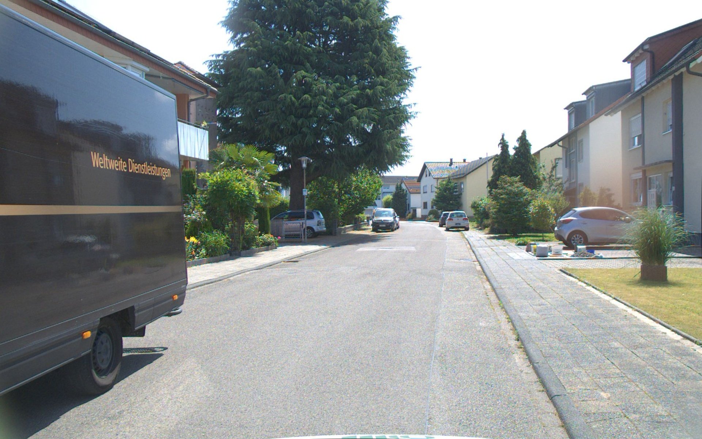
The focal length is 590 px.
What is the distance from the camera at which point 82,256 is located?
4.54m

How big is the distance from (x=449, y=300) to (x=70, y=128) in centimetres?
729

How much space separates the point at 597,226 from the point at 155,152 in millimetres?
19097

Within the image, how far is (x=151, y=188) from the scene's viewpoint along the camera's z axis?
5957 millimetres

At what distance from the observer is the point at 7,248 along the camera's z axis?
3745 millimetres

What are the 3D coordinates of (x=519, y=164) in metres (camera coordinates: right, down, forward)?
(13.77, -4.12, 49.93)

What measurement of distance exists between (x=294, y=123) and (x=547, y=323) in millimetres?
25561

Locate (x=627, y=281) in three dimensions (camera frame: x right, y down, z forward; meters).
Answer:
(5.34, 1.24, 11.63)

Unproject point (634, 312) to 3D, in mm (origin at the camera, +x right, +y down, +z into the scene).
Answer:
(3974, 1310, 8449)

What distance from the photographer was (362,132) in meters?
34.6

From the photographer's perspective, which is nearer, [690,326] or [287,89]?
[690,326]

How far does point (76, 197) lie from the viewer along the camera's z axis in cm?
455

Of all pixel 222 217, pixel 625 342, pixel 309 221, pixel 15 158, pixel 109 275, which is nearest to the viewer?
pixel 15 158

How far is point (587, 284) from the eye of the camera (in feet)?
37.8

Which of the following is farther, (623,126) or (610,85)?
(610,85)

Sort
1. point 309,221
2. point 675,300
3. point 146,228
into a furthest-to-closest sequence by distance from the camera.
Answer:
point 309,221
point 675,300
point 146,228

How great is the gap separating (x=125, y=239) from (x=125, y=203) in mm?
306

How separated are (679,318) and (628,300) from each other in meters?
1.43

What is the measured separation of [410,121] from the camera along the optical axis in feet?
125

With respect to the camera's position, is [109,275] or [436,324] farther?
[436,324]

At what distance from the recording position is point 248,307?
9.73 metres

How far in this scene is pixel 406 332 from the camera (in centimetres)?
769

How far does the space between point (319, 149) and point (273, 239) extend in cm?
1009
